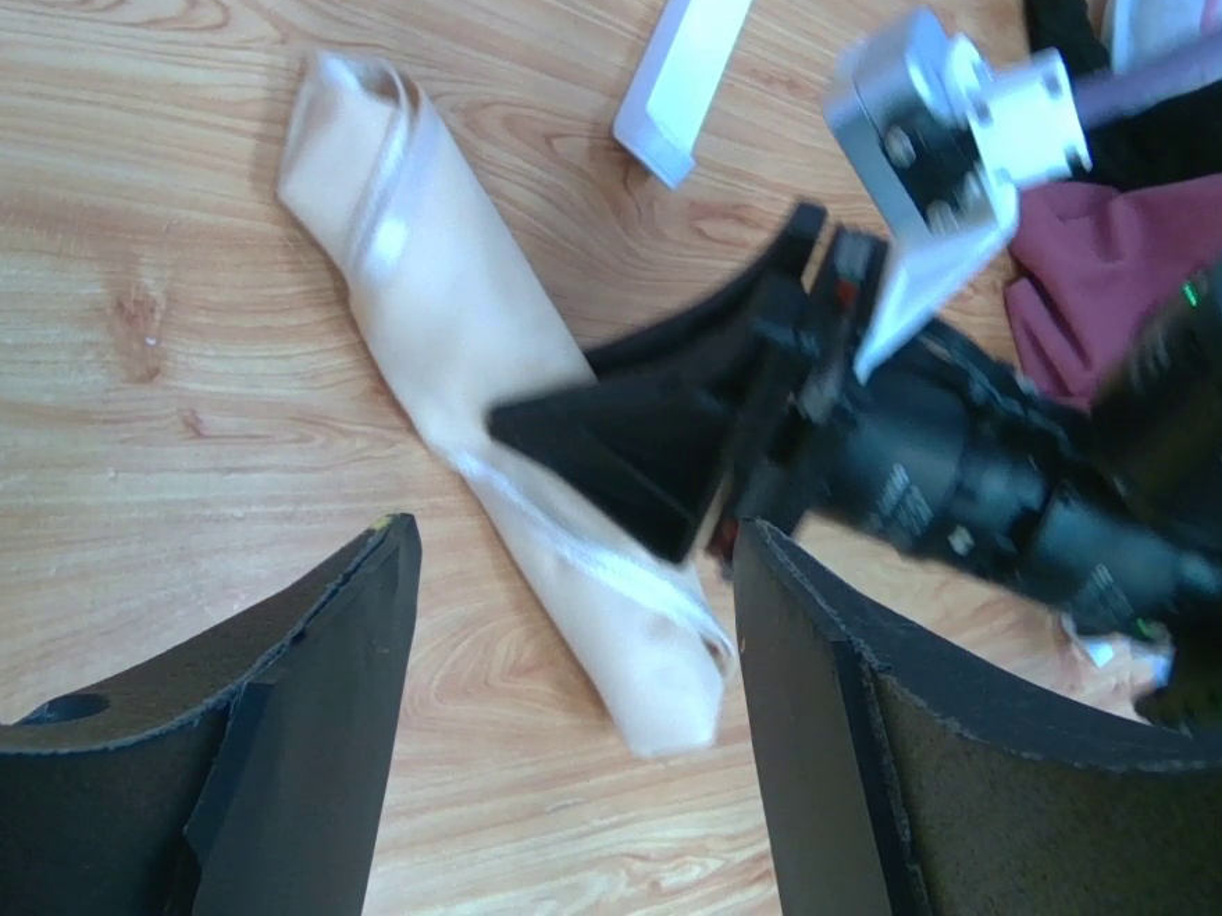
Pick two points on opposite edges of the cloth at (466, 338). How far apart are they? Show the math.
True size ≈ 26.6 cm
Opposite edges: (309, 73), (708, 744)
Apparent size = √((708 - 309)² + (744 - 73)²) = 781 px
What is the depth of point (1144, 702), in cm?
24.9
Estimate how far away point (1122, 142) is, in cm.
66.4
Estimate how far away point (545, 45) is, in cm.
35.4
